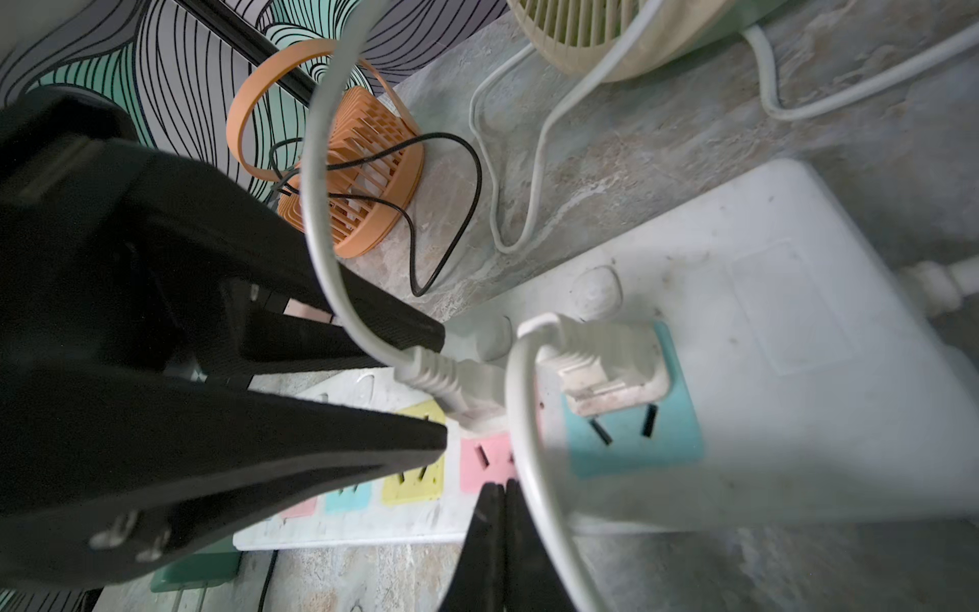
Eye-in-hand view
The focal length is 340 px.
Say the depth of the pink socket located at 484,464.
4.5 inches
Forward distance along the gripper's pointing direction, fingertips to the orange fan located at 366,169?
9.4 inches
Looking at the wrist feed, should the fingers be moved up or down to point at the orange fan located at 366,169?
Up
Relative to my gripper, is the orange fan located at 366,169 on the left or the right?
Left
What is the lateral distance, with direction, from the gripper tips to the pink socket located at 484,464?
Left by 0.2 inches
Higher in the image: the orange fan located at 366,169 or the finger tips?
The orange fan located at 366,169
